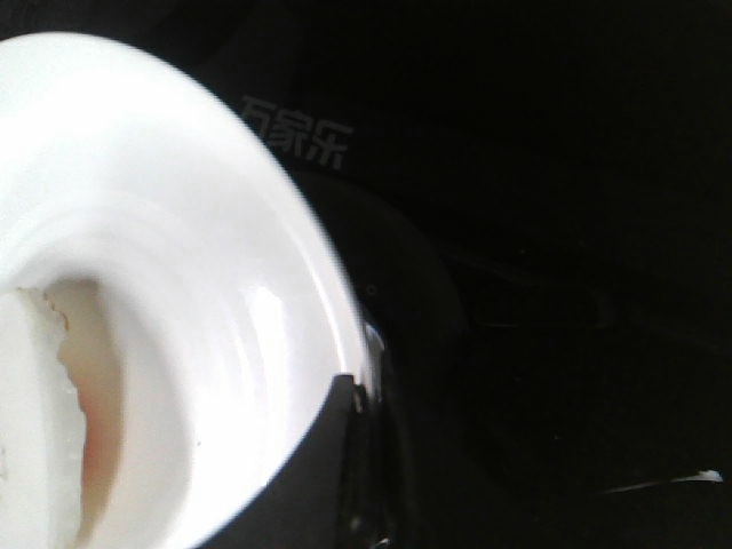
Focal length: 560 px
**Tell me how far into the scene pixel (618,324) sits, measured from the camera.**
Maybe 16.3 centimetres.

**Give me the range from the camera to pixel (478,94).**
Its depth is about 17.9 centimetres.

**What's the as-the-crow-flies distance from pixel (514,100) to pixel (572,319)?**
7.0 centimetres or so.

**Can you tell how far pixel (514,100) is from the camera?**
Depth: 17.7 centimetres.

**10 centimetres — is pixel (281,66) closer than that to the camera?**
no

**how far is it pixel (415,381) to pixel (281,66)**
Just about 12.0 centimetres.

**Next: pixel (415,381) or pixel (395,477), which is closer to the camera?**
The closer one is pixel (395,477).

